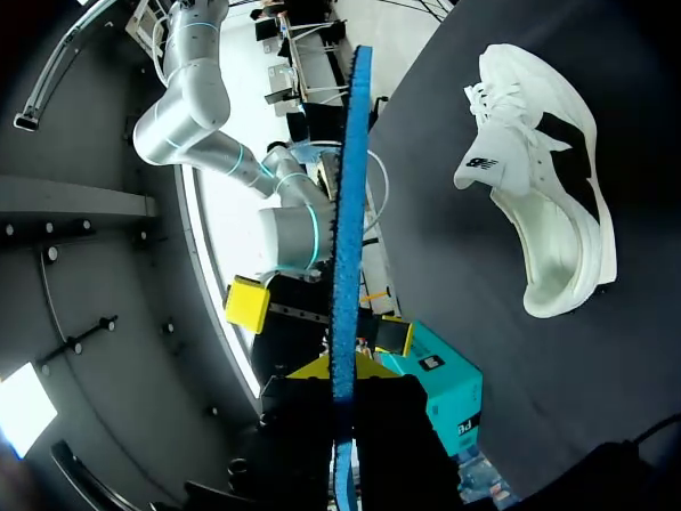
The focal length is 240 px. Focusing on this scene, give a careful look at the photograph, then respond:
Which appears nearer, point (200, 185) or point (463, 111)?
point (463, 111)

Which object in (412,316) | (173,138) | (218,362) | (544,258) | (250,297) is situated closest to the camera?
(250,297)

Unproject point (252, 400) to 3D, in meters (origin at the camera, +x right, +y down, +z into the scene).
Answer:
(-1.358, 2.214, 3.028)

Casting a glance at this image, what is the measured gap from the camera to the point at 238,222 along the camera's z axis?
10.175 ft

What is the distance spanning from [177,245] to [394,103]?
10.397 feet

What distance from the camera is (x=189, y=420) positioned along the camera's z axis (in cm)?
219.4

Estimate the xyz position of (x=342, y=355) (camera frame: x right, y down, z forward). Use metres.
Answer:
(0.001, 0.029, 0.067)

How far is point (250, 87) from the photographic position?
2878 mm

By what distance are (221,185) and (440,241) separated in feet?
10.738

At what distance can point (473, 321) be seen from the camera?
44.4 centimetres

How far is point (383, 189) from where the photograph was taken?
0.802 m

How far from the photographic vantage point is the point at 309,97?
115.06 inches

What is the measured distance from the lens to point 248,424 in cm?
312.4

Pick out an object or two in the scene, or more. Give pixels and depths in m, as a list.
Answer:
- insole (343, 211): 0.065 m
- shoe (546, 211): 0.167 m

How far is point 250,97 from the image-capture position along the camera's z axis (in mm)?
2907

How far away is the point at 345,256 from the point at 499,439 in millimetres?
630

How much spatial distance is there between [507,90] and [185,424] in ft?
12.282

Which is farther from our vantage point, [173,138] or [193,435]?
[193,435]
